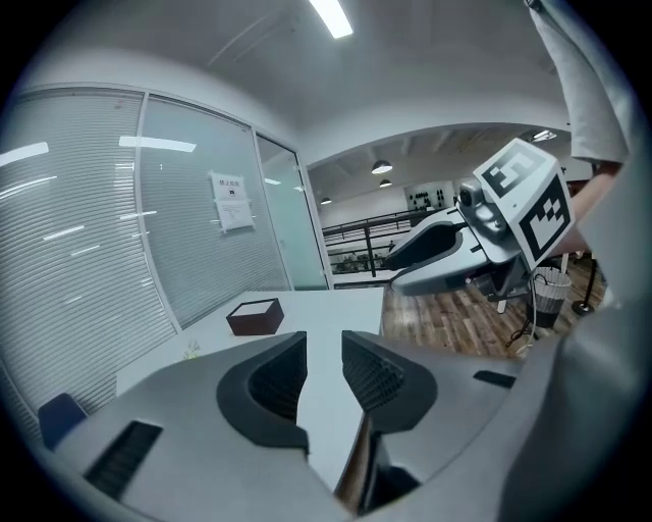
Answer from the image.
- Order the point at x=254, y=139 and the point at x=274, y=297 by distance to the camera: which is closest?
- the point at x=274, y=297
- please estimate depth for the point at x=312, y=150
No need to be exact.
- 2.2 m
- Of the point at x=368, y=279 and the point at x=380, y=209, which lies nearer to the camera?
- the point at x=368, y=279
